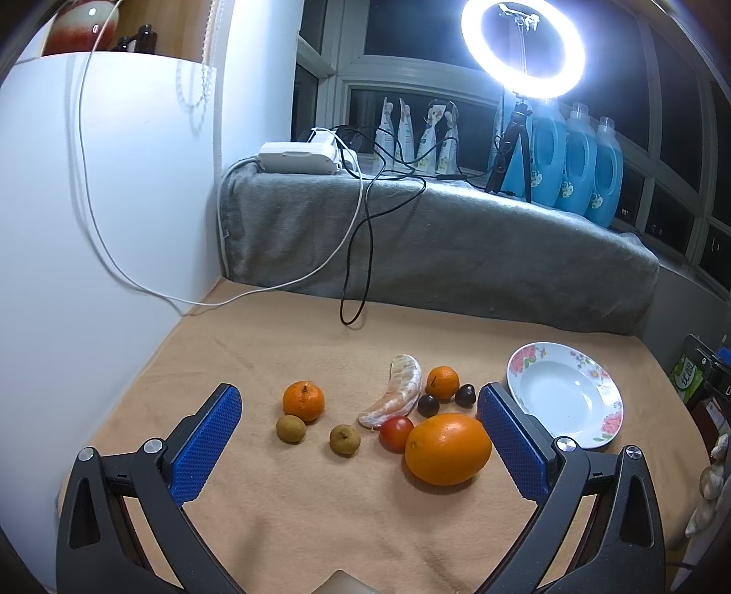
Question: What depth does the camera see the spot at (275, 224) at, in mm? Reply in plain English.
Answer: From the viewpoint of this photo, the spot at (275, 224) is 402 millimeters away.

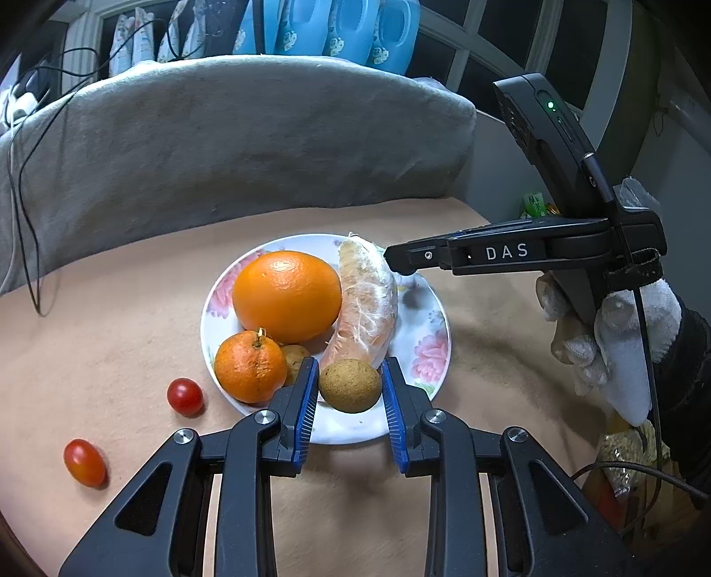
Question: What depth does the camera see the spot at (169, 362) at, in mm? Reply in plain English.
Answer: From the viewpoint of this photo, the spot at (169, 362) is 164 millimeters away.

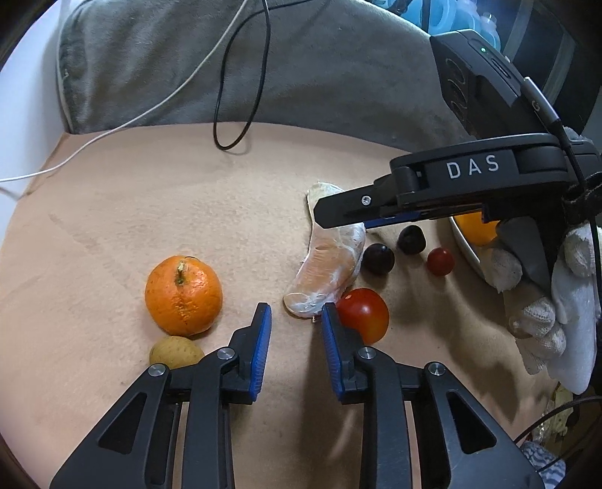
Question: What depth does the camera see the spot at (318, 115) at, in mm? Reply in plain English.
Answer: From the viewpoint of this photo, the spot at (318, 115) is 251 millimeters away.

